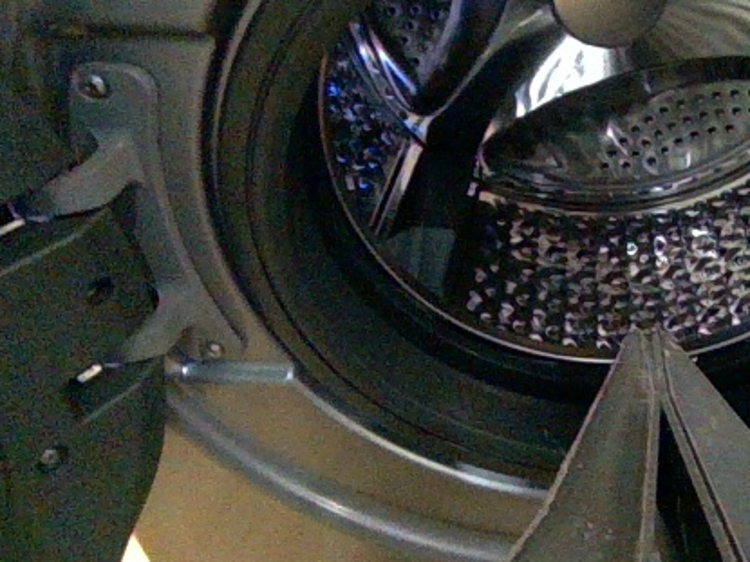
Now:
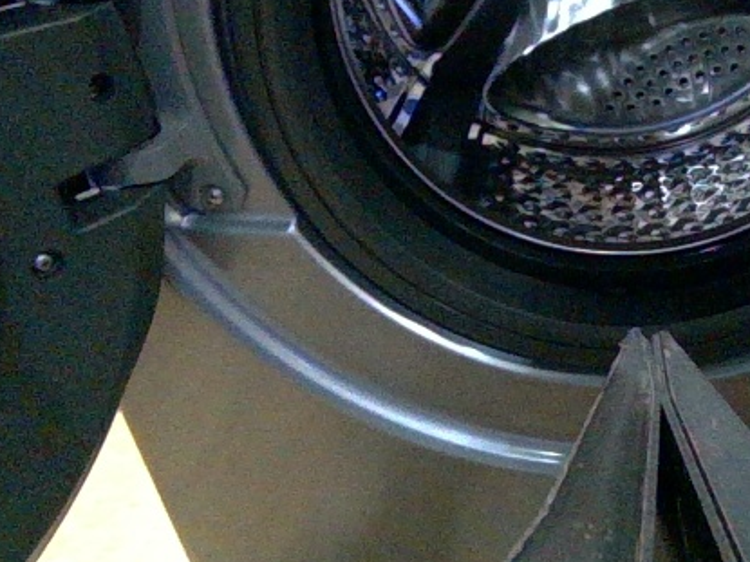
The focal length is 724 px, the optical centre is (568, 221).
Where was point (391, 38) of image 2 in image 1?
[386, 104]
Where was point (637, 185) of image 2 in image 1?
[631, 247]
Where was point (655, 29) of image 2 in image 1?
[650, 95]
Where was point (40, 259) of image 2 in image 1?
[46, 454]
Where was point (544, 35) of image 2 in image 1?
[539, 100]
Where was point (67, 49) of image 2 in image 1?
[66, 264]
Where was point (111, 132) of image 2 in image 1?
[110, 326]
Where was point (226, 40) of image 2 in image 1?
[221, 223]
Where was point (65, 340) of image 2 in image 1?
[70, 521]
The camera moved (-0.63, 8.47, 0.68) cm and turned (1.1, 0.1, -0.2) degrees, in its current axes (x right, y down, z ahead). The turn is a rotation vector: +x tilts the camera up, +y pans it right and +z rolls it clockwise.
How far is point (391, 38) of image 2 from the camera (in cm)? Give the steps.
In image 1: (386, 104)
Lens distortion: small
Corrected for the turn = (386, 104) rotated by (-1.1, -0.1, 0.2) degrees = (386, 118)
Disparity in y = 118 - 38 = 80 px
Pixels from centre = 118 - 221 = -103 px
Depth = (focal length · move down - pixels from centre · move ahead) / disparity = (724 · 8.47 - (-103) · 0.68) / 80 = (6132.28 - (-70.04)) / 80 = 6202.32 / 80 = 77.5 cm
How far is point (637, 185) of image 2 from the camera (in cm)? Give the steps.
In image 1: (631, 247)
Lens distortion: small
Corrected for the turn = (631, 247) rotated by (-1.1, -0.1, 0.2) degrees = (630, 261)
Disparity in y = 261 - 185 = 76 px
Pixels from centre = 261 - 221 = 40 px
Depth = (focal length · move down - pixels from centre · move ahead) / disparity = (724 · 8.47 - 40 · 0.68) / 76 = (6132.28 - 27.2) / 76 = 6105.08 / 76 = 80.3 cm
